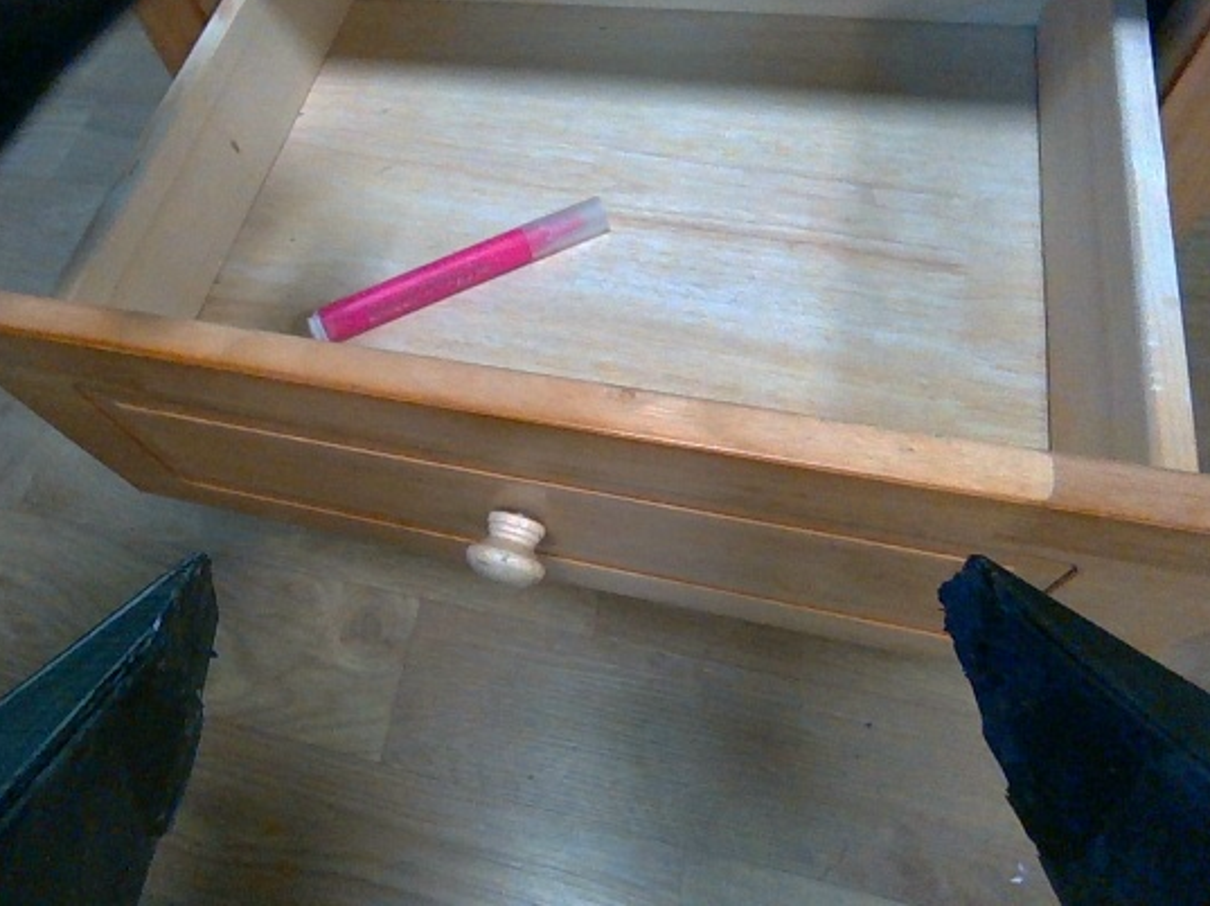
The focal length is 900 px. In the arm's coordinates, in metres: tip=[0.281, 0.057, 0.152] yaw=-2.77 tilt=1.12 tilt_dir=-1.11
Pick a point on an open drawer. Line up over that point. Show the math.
Open drawer: at (562, 447)
Going straight down, the gripper lands at: (652, 893)
Gap right in the picture ≈ -0.008 m
Gap up in the picture ≈ 0.075 m
Picture right, in the arm's axes = (cos(yaw), sin(yaw)) = (cos(-2.77), sin(-2.77)) = (-0.932, -0.363)
Picture up, in the arm's axes = (-sin(yaw), cos(yaw)) = (0.363, -0.932)
Move = gap right × picture right + gap up × picture up = -0.008 × (-0.932, -0.363) + 0.075 × (0.363, -0.932) = (0.035, -0.067) m
New position = tip + move = (0.281, 0.057) + (0.035, -0.067) = (0.316, -0.010) m
Length of the move = √(0.035² + (-0.067)²) = 0.076 m
Lined up before the move (within 0.02 m)? 0.076 ≥ 0.02, so no
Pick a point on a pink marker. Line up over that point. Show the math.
Pink marker: at (458, 273)
Going straight down, the gripper lands at: (652, 893)
Gap right in the picture ≈ -0.054 m
Gap up in the picture ≈ 0.196 m
Picture right, in the arm's axes = (cos(yaw), sin(yaw)) = (cos(-2.77), sin(-2.77)) = (-0.932, -0.363)
Picture up, in the arm's axes = (-sin(yaw), cos(yaw)) = (0.363, -0.932)
Move = gap right × picture right + gap up × picture up = -0.054 × (-0.932, -0.363) + 0.196 × (0.363, -0.932) = (0.121, -0.163) m
New position = tip + move = (0.281, 0.057) + (0.121, -0.163) = (0.402, -0.106) m
Length of the move = √(0.121² + (-0.163)²) = 0.203 m
Lined up before the move (within 0.02 m)? 0.203 ≥ 0.02, so no
